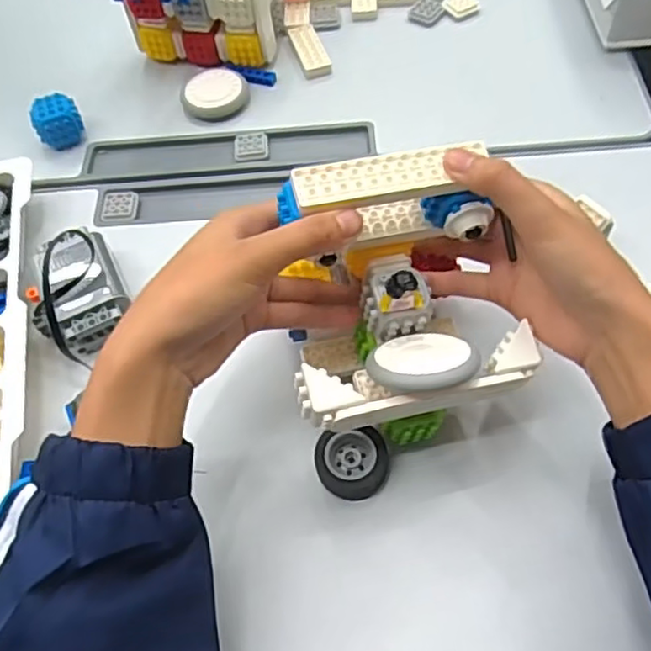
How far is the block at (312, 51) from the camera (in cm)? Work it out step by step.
Endpoints: (299, 26), (321, 76)
True size ≈ 4.9 cm
Apparent size = √((321 - 299)² + (76 - 26)²) = 55 px
Focal length ≈ 670 px
Depth = focal length × true size / apparent size = 670 × 4.9 / 55 = 59.7 cm
